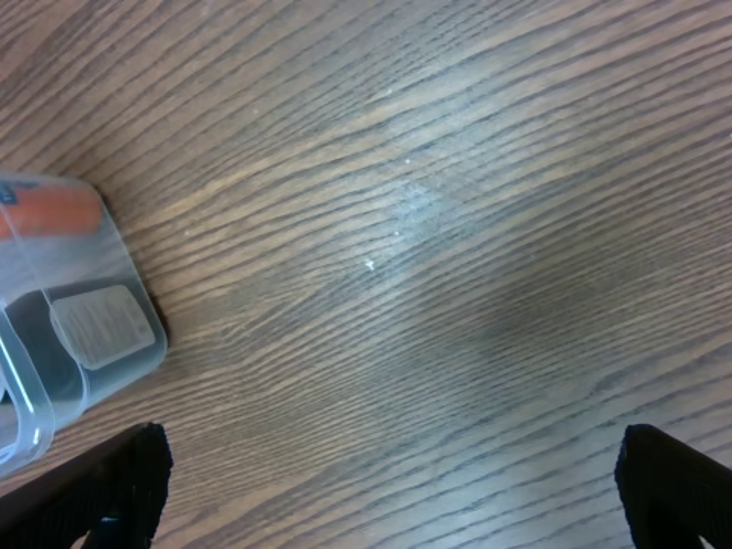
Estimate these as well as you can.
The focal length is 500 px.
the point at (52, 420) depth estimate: 190 mm
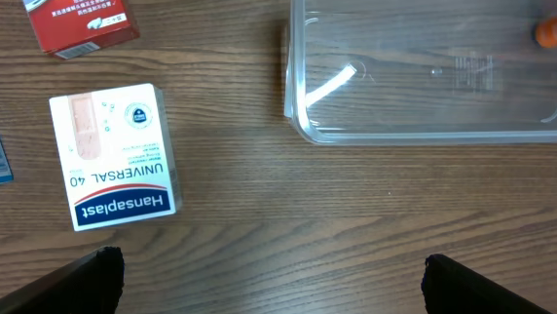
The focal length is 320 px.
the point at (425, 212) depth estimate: 321 mm
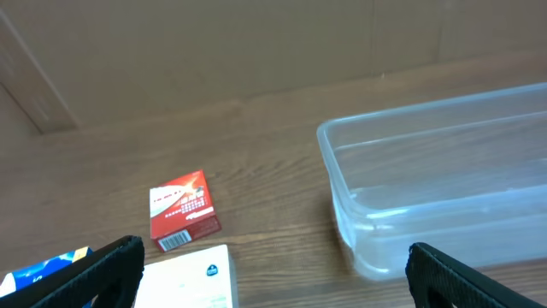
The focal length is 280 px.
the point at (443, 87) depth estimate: 510 mm
